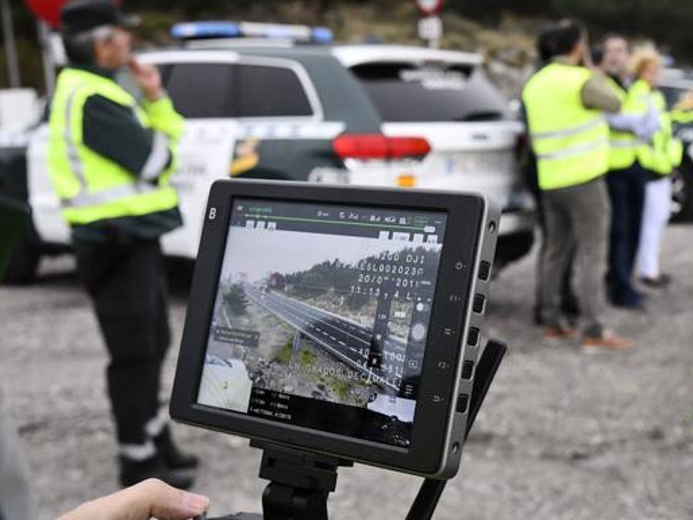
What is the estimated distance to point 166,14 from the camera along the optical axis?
33.5 meters

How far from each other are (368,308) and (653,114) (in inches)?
216

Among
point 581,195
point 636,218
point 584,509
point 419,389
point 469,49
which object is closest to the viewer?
point 419,389

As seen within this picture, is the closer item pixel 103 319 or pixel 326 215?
pixel 326 215

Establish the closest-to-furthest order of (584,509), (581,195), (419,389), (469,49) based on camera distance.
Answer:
(419,389), (584,509), (581,195), (469,49)

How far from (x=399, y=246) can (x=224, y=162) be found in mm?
5024

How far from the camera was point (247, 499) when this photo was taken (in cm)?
396

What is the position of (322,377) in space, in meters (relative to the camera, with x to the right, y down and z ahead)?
(-0.03, 0.17, 1.52)

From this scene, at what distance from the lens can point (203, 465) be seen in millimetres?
4324

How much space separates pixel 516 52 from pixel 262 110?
2426cm

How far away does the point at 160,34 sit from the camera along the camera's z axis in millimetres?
30542

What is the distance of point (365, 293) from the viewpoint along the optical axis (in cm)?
149

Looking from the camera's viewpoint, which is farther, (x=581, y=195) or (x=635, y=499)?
(x=581, y=195)

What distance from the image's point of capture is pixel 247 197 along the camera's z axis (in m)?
1.64

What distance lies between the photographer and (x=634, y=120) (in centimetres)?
641

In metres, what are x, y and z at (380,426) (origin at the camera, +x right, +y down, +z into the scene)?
(0.05, 0.23, 1.45)

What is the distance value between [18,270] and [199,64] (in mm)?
2568

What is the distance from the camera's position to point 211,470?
4260 millimetres

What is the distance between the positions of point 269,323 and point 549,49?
4.69 m

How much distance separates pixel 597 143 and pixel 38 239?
4.27m

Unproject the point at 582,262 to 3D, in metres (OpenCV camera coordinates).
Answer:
(1.33, 0.02, 5.94)

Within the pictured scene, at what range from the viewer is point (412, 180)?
5.74 metres
